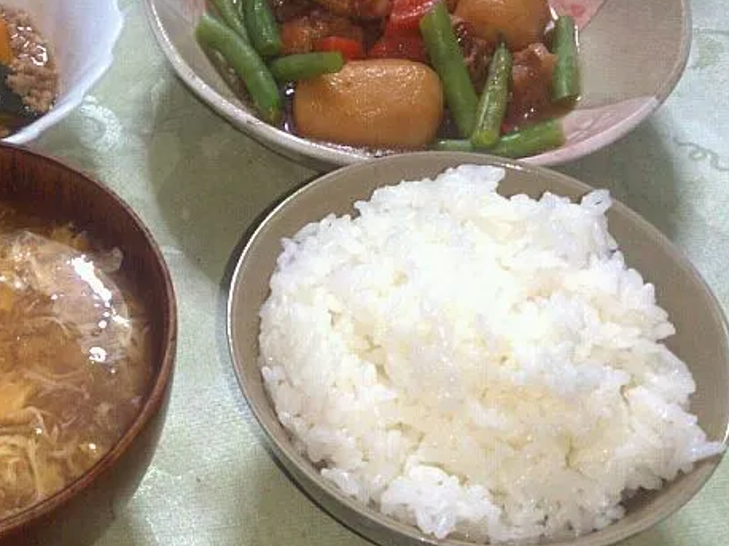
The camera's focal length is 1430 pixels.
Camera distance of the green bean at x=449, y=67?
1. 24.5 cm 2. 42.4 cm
2
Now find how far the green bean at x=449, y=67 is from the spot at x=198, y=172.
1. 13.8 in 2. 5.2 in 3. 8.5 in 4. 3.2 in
4
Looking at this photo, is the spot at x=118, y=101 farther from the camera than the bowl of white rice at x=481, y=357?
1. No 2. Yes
2
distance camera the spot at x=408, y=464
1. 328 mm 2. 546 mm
1
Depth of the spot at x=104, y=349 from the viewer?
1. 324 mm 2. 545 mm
1
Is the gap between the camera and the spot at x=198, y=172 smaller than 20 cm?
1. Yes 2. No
2
